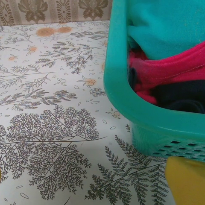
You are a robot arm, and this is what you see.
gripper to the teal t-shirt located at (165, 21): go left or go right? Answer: right
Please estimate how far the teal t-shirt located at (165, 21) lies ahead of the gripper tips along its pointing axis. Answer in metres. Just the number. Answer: 0.086
